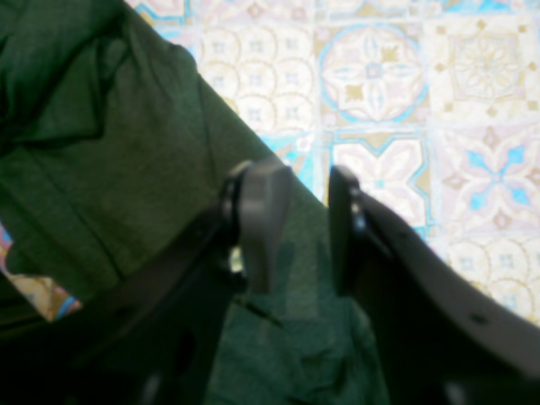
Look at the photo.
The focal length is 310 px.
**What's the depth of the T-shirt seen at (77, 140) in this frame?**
23 centimeters

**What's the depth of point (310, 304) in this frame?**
21 centimeters

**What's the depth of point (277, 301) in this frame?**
21 centimeters

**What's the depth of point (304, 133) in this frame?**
23 centimeters

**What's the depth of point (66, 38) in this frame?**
23 centimeters

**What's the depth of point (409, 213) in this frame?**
21 centimeters

